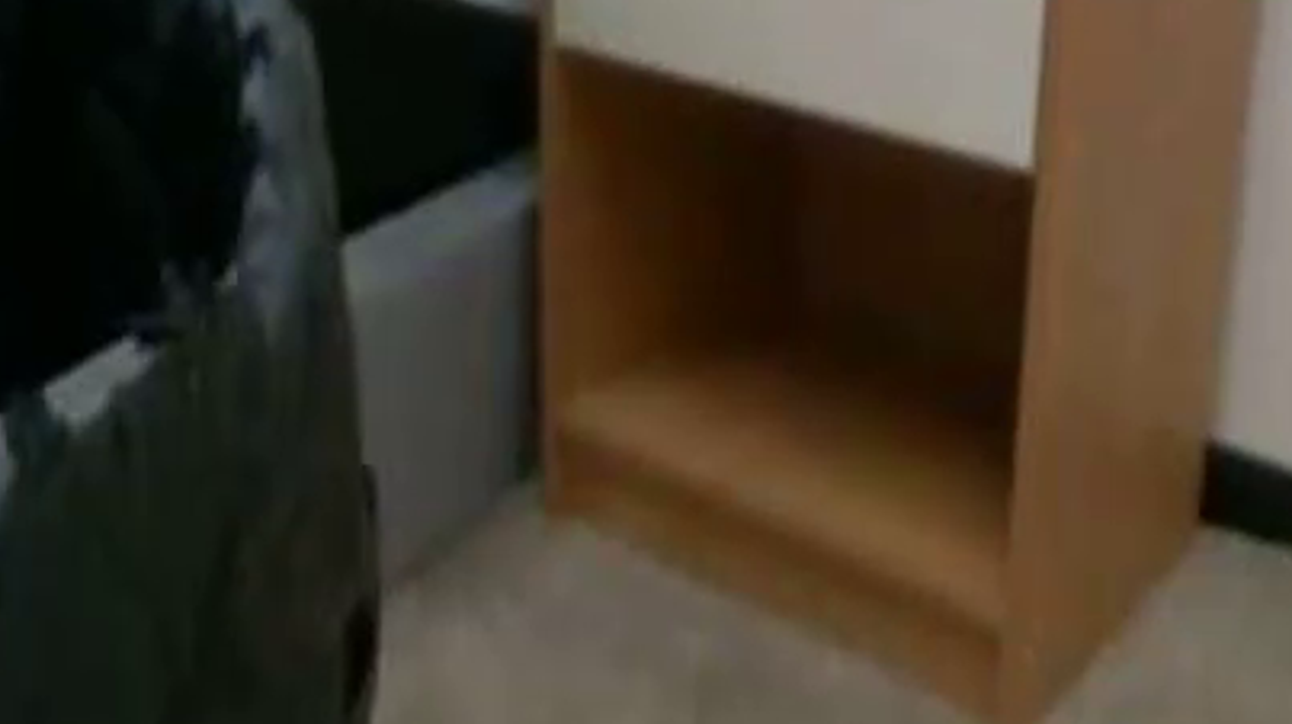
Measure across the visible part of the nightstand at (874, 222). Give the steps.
Actual span ≈ 49.1 cm
Opposite edges: (544, 194), (1228, 253)
Apparent span = √((1228 − 544)² + (253 − 194)²) = 687 px
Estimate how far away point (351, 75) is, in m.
1.029
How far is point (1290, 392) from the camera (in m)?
1.165
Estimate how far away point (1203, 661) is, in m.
1.054
